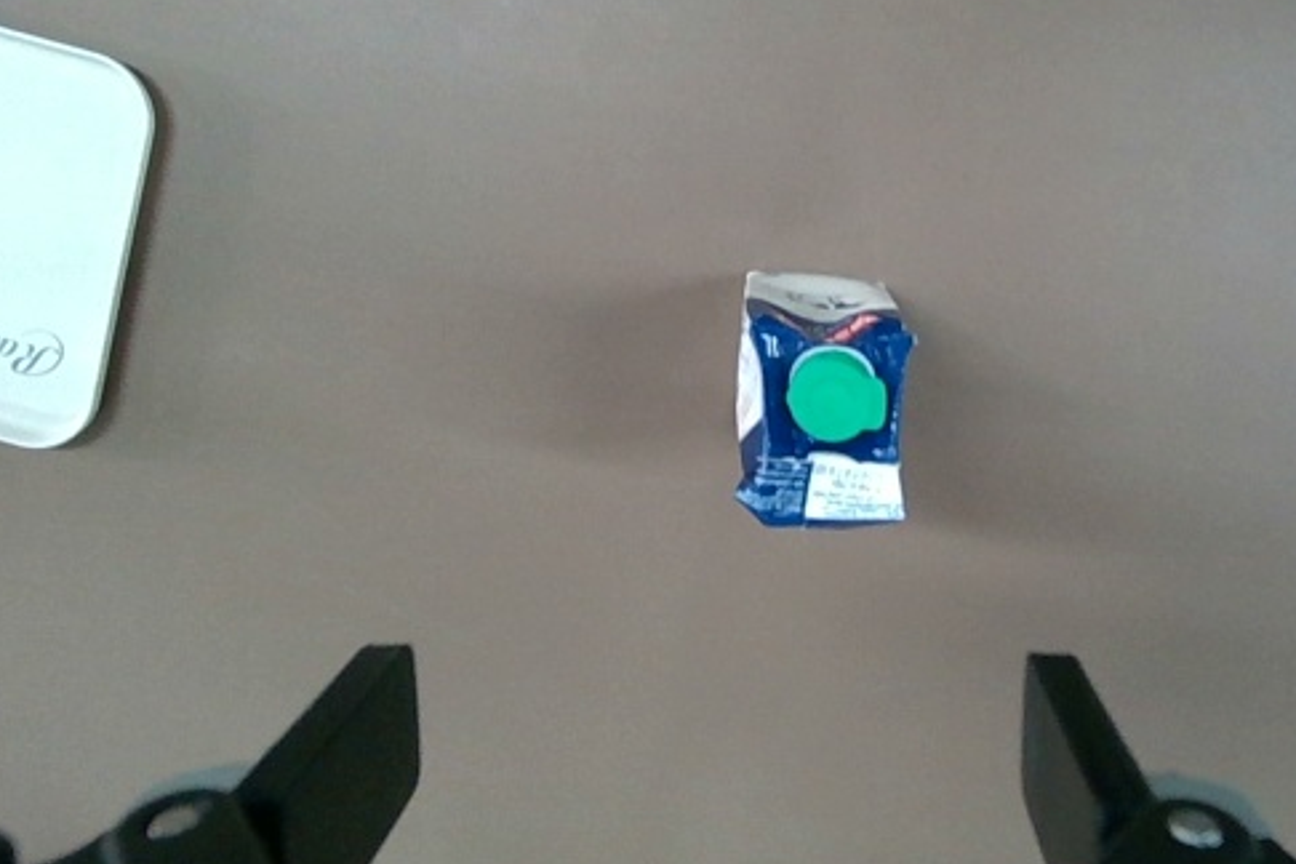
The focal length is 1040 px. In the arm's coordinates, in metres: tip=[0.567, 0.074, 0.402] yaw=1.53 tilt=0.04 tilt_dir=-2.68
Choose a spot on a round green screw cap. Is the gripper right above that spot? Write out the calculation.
Round green screw cap: at (836, 398)
Spot straight below the gripper: (773, 418)
Offset right in the picture ~ 0.023 m
Offset up in the picture ~ 0.008 m
Picture right, in the arm's axes = (cos(yaw), sin(yaw)) = (cos(1.53), sin(1.53)) = (0.041, 0.999)
Picture up, in the arm's axes = (-sin(yaw), cos(yaw)) = (-0.999, 0.041)
Move = offset right * picture right + offset up * picture up = 0.023 * (0.041, 0.999) + 0.008 * (-0.999, 0.041) = (-0.007, 0.023) m
New position = tip + move = (0.567, 0.074) + (-0.007, 0.023) = (0.560, 0.097) m
Length of the move = sqrt((-0.007)**2 + 0.023**2) = 0.024 m
Lined up (within 0.02 m)? 0.024 >= 0.02, so no
